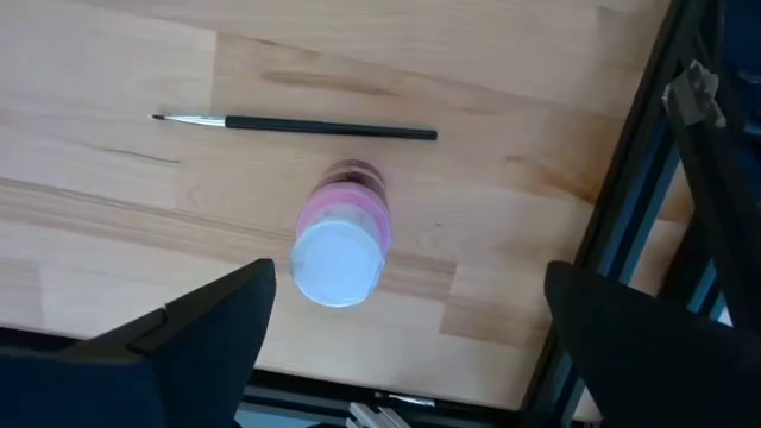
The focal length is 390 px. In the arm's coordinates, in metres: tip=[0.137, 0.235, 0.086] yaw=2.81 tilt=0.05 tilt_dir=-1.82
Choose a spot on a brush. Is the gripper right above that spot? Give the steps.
Brush: pixel (297, 125)
Going straight down, the gripper lands at: (399, 188)
Offset right in the image ≈ -0.051 m
Offset up in the image ≈ 0.034 m
Image right, in the arm's axes = (cos(yaw), sin(yaw)) = (cos(2.81), sin(2.81)) = (-0.946, 0.326)
Image up, in the arm's axes = (-sin(yaw), cos(yaw)) = (-0.326, -0.946)
Move = offset right · image right + offset up · image up = -0.051 · (-0.946, 0.326) + 0.034 · (-0.326, -0.946) = (0.037, -0.049) m
Target = tip + move = (0.137, 0.235) + (0.037, -0.049) = (0.174, 0.186) m
Distance to move = √(0.037² + (-0.049)²) = 0.061 m
Lined up (within 0.02 m)? 0.061 ≥ 0.02, so no
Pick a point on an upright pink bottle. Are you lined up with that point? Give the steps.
Upright pink bottle: pixel (339, 243)
Going straight down, the gripper lands at: (399, 188)
Offset right in the image ≈ -0.022 m
Offset up in the image ≈ 0.011 m (measured in the arm's xy plane; from this camera angle, the point appears below the landing spot)
Image right, in the arm's axes = (cos(yaw), sin(yaw)) = (cos(2.81), sin(2.81)) = (-0.946, 0.326)
Image up, in the arm's axes = (-sin(yaw), cos(yaw)) = (-0.326, -0.946)
Move = offset right · image right + offset up · image up = -0.022 · (-0.946, 0.326) + 0.011 · (-0.326, -0.946) = (0.017, -0.018) m
Target = tip + move = (0.137, 0.235) + (0.017, -0.018) = (0.154, 0.217) m
Distance to move = √(0.017² + (-0.018)²) = 0.025 m
Lined up (within 0.02 m)? 0.025 ≥ 0.02, so no
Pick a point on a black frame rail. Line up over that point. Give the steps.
Black frame rail: pixel (643, 203)
Going straight down, the gripper lands at: (399, 188)
Offset right in the image ≈ 0.118 m
Offset up in the image ≈ -0.002 m
Image right, in the arm's axes = (cos(yaw), sin(yaw)) = (cos(2.81), sin(2.81)) = (-0.946, 0.326)
Image up, in the arm's axes = (-sin(yaw), cos(yaw)) = (-0.326, -0.946)
Move = offset right · image right + offset up · image up = 0.118 · (-0.946, 0.326) + (-0.002) · (-0.326, -0.946) = (-0.111, 0.040) m
Target = tip + move = (0.137, 0.235) + (-0.111, 0.040) = (0.026, 0.275) m
Distance to move = √((-0.111)² + 0.040²) = 0.118 m
Already lined up (within 0.02 m)? 0.118 ≥ 0.02, so no
